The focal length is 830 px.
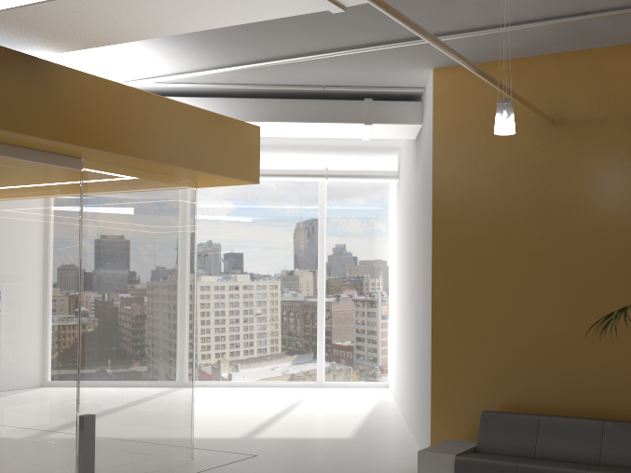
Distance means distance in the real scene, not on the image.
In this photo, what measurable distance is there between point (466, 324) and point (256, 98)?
3.94m

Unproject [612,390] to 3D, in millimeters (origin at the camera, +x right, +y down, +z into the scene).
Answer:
(2976, 1544, 8031)

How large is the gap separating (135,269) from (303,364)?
862 cm

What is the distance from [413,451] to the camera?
10159mm

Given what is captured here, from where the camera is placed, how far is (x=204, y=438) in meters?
11.2

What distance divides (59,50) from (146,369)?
11.5 feet

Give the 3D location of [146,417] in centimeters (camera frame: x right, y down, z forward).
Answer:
(-183, 198, 909)

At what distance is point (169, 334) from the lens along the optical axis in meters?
9.43

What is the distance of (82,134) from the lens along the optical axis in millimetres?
7811

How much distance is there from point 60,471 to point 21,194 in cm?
267

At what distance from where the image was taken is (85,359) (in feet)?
27.5

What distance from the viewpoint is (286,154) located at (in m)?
15.3

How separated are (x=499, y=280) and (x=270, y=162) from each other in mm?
8258

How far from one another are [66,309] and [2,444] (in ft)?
4.55

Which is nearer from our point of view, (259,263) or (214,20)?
(214,20)

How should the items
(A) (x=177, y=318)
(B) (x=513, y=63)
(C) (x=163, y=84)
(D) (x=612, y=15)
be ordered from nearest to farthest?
(D) (x=612, y=15) → (B) (x=513, y=63) → (A) (x=177, y=318) → (C) (x=163, y=84)

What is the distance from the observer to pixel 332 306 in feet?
56.5

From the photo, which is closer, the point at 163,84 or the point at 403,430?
the point at 163,84

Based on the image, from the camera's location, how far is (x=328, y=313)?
1720cm

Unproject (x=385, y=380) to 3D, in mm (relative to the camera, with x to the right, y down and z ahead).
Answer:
(1456, 3003, 17068)

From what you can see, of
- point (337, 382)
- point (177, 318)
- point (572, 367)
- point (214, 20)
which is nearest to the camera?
point (214, 20)

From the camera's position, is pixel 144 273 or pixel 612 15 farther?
pixel 144 273

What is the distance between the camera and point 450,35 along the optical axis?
26.3ft
